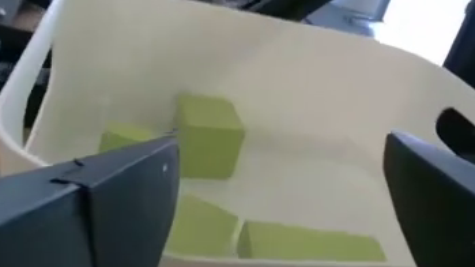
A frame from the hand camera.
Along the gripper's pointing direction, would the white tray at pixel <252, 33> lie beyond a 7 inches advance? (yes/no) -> No.
